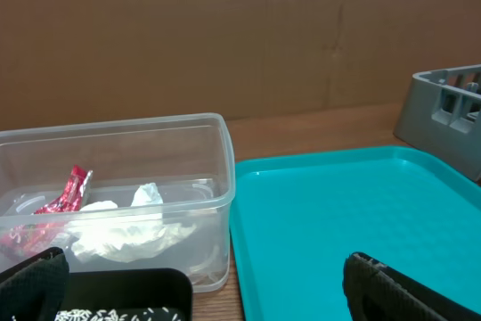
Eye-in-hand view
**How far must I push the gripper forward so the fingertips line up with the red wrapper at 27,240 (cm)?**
approx. 11.2 centimetres

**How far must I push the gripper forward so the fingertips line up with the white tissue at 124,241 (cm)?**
approx. 11.9 centimetres

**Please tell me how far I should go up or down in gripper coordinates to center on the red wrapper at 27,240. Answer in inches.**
down: 3.5 inches

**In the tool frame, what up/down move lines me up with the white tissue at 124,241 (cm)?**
down: 9.6 centimetres

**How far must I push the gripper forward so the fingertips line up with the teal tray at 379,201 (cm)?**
approx. 22.9 centimetres

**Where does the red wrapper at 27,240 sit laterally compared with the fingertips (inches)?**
left: 5.8 inches

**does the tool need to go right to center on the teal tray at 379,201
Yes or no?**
yes

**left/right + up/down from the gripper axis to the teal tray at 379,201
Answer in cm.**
right: 21.5 centimetres, then down: 13.0 centimetres

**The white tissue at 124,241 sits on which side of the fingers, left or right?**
left

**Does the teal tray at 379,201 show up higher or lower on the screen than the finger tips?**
higher

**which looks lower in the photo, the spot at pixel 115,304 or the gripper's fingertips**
the spot at pixel 115,304

